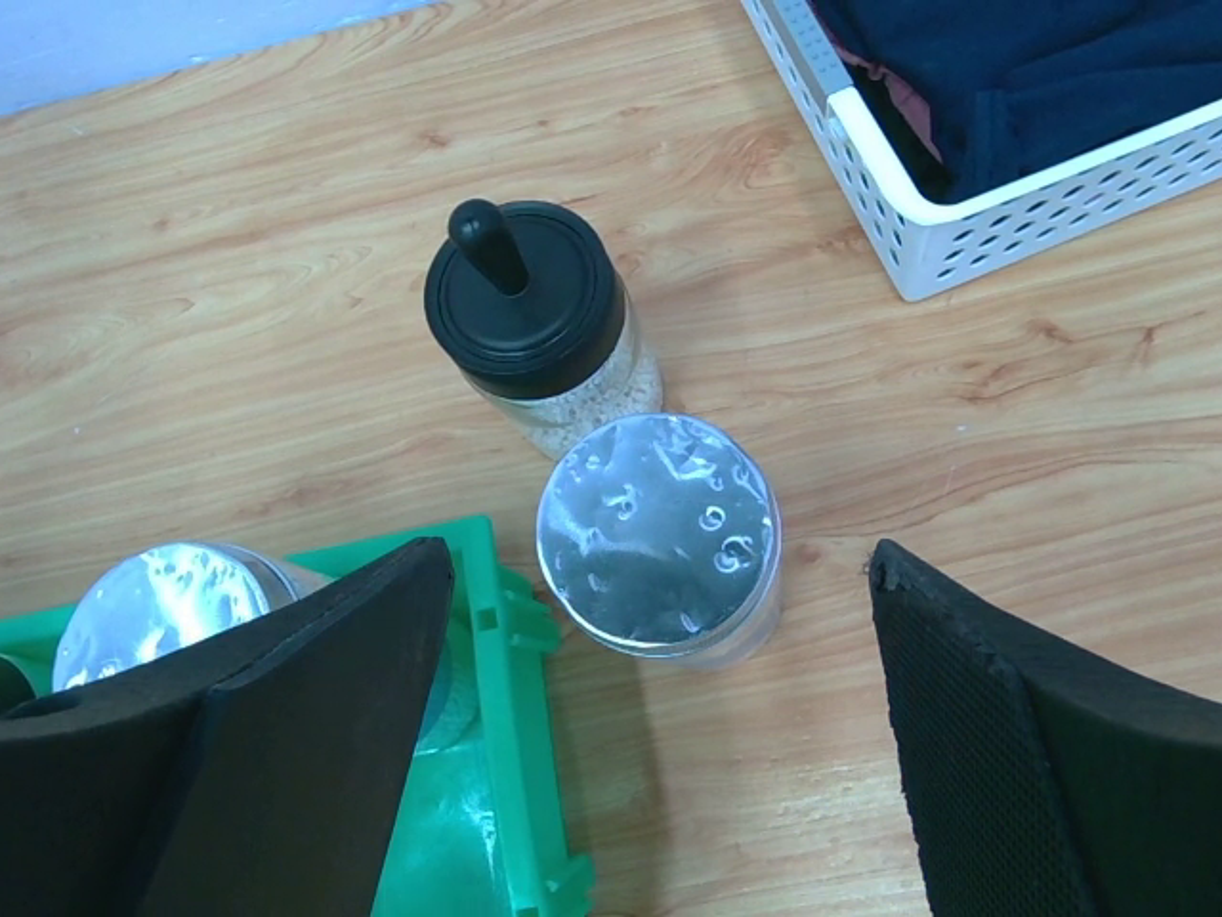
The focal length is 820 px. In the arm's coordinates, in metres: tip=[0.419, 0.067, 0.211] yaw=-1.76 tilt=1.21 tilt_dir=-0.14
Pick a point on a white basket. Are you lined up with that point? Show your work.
White basket: pixel (942, 243)
Where the gripper would land if lowered vertically: (681, 599)
Offset right in the picture: about 0.085 m
Offset up in the picture: about 0.143 m
Picture right, in the arm's axes = (cos(yaw), sin(yaw)) = (cos(-1.76), sin(-1.76)) = (-0.188, -0.982)
Picture up, in the arm's axes = (-sin(yaw), cos(yaw)) = (0.982, -0.188)
Move = offset right * picture right + offset up * picture up = 0.085 * (-0.188, -0.982) + 0.143 * (0.982, -0.188) = (0.124, -0.110) m
Target = tip + move = (0.419, 0.067) + (0.124, -0.110) = (0.543, -0.043) m
Length of the move = sqrt(0.124^2 + (-0.110)^2) = 0.166 m
Lined up (within 0.02 m)? 0.166 >= 0.02, so no
